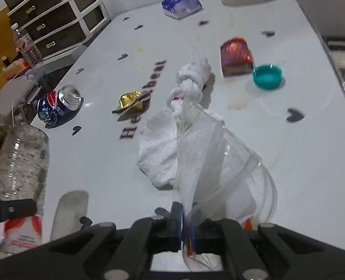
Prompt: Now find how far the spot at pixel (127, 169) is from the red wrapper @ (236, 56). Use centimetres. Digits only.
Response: 26.4

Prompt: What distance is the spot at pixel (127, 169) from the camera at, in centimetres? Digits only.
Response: 33.9

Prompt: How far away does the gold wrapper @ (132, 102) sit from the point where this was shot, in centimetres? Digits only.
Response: 40.5

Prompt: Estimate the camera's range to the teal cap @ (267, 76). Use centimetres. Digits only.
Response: 35.5

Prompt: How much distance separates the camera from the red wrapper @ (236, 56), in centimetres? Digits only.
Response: 38.8

